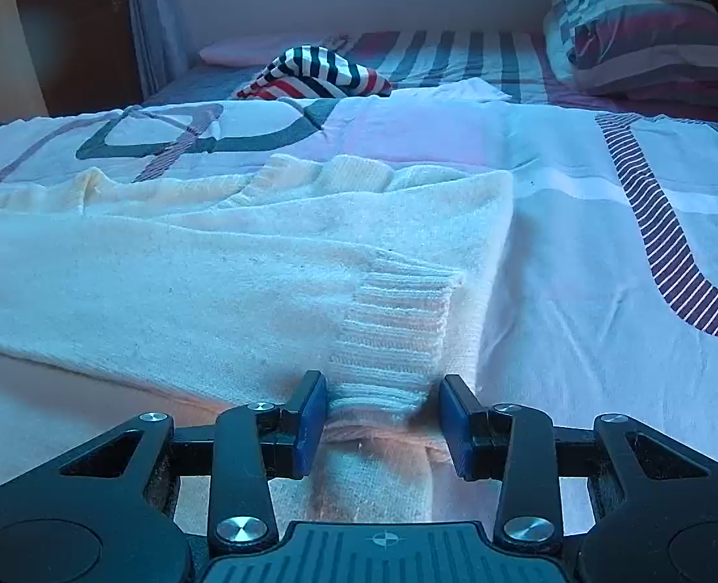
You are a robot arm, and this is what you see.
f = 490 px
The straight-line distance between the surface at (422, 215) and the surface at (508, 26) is 64.9 inches.
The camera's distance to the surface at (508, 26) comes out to 59.5 inches.
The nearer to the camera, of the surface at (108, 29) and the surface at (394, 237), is the surface at (394, 237).
